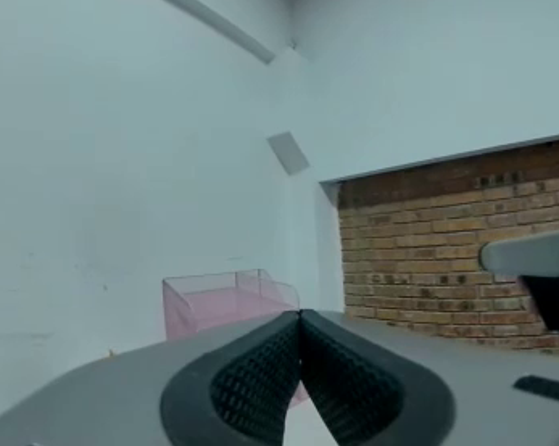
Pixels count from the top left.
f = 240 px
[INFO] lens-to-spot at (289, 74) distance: 1052 mm
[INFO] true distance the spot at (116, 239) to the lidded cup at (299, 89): lidded cup not found
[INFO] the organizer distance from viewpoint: 699 mm
